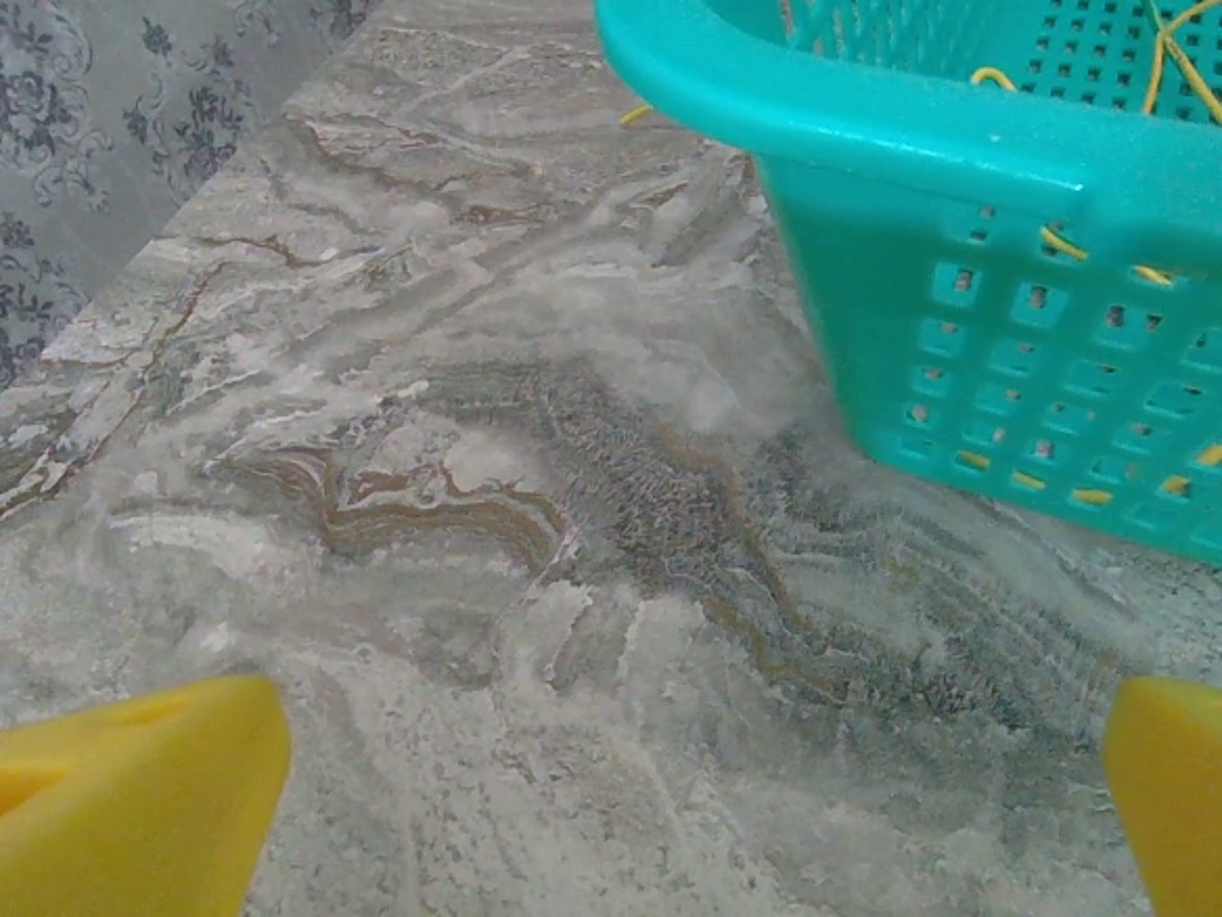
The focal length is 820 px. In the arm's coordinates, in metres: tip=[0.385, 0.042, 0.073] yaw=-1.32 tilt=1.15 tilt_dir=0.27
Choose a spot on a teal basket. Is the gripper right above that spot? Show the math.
Teal basket: at (1137, 384)
Going straight down, the gripper lands at: (708, 843)
Error right in the image ≈ 0.061 m
Error up in the image ≈ 0.042 m
Image right, in the arm's axes = (cos(yaw), sin(yaw)) = (cos(-1.32), sin(-1.32)) = (0.248, -0.969)
Image up, in the arm's axes = (-sin(yaw), cos(yaw)) = (0.969, 0.248)
Move = error right × image right + error up × image up = 0.061 × (0.248, -0.969) + 0.042 × (0.969, 0.248) = (0.056, -0.049) m
New position = tip + move = (0.385, 0.042) + (0.056, -0.049) = (0.441, -0.007) m
Length of the move = √(0.056² + (-0.049)²) = 0.074 m
Lined up (within 0.02 m)? 0.074 ≥ 0.02, so no
